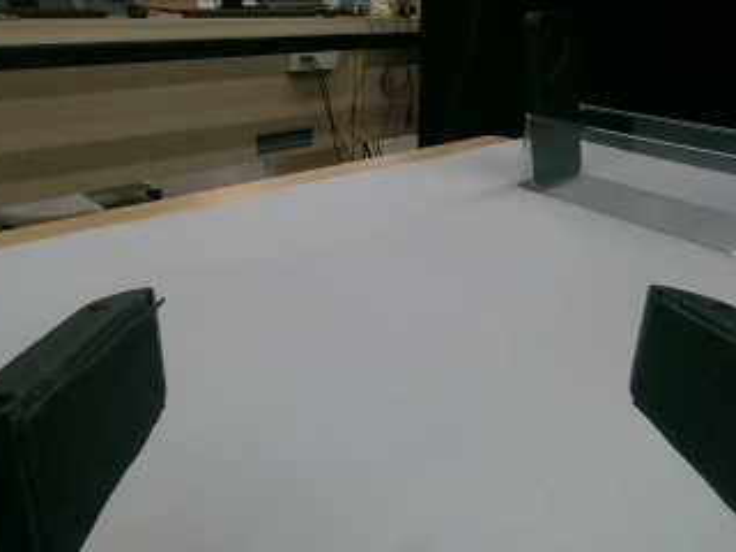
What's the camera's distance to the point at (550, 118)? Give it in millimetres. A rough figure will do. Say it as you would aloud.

four hundred eighty-five millimetres

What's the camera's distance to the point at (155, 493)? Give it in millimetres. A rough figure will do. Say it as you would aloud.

one hundred ninety millimetres

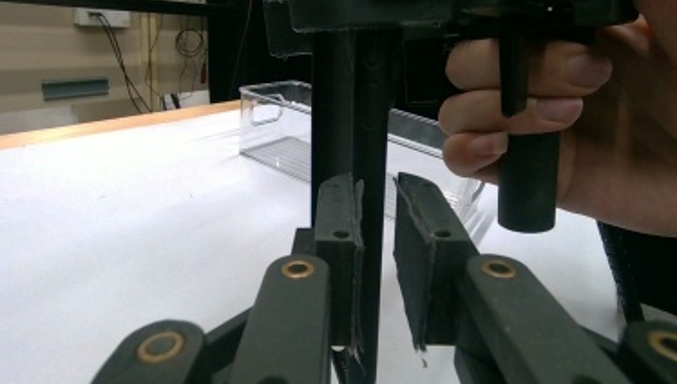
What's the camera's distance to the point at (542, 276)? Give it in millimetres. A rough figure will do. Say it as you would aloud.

three hundred eleven millimetres

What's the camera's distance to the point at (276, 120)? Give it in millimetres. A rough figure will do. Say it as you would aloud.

three hundred ninety-four millimetres

